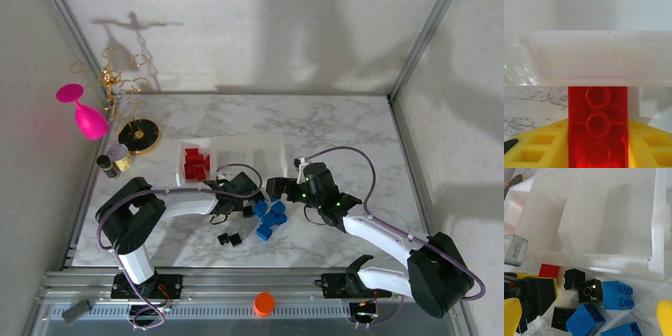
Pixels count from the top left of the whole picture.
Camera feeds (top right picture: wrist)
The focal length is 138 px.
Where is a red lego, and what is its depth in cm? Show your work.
Pixel: (598, 119)
Opposite edges: (568, 127), (627, 127)
Size in the image = 627 - 568 = 59 px
Real size ≈ 3.1 cm
Distance = focal length × real size / size in the image = 138 × 3.1 / 59 = 7.3 cm
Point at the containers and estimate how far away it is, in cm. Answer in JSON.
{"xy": [615, 59], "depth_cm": 5.3}
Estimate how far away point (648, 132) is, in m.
0.073
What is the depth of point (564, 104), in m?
0.095
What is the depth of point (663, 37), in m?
0.047
